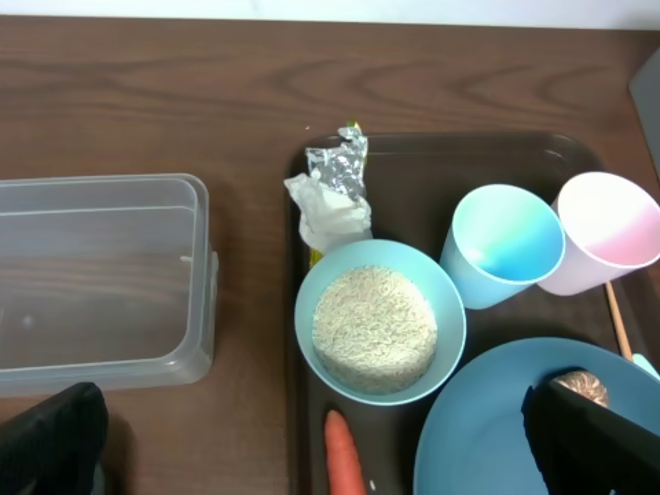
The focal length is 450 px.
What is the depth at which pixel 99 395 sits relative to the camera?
93mm

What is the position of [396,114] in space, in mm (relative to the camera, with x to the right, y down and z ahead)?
(69, -137, 465)

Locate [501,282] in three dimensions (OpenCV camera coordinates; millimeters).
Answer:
(109, 22, 289)

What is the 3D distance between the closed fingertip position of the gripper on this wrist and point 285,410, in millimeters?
249

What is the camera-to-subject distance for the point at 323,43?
0.510 metres

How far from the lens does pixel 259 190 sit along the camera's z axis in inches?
16.34

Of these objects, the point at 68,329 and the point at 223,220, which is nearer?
the point at 68,329

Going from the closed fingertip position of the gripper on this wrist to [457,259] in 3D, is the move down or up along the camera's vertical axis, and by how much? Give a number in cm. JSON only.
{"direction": "up", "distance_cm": 2.6}

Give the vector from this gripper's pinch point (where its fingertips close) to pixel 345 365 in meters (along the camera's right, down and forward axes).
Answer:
(0.015, 0.054, 0.239)

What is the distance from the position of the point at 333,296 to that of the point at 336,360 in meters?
0.050

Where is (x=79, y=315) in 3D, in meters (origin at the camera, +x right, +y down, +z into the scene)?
(-0.202, 0.055, 0.352)

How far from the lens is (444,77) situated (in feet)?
1.617

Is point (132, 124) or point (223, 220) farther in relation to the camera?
point (132, 124)

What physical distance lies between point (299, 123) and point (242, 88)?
0.254ft

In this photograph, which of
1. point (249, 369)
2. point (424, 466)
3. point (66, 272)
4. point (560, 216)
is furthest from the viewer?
point (66, 272)

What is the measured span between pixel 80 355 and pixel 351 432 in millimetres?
215

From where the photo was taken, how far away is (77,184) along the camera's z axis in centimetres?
29.9

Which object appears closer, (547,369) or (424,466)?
(424,466)

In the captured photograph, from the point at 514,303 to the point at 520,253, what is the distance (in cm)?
5.3

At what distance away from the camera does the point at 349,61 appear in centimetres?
49.8

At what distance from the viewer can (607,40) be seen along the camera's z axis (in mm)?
532

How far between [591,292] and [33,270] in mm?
471

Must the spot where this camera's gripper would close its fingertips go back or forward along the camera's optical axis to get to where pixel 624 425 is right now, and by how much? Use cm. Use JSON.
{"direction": "back", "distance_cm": 2.2}

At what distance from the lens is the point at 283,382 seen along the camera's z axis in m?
0.336

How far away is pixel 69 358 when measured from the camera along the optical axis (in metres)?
0.337

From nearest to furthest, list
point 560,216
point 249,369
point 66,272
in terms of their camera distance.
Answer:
point 560,216, point 249,369, point 66,272

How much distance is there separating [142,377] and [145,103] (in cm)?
29.8
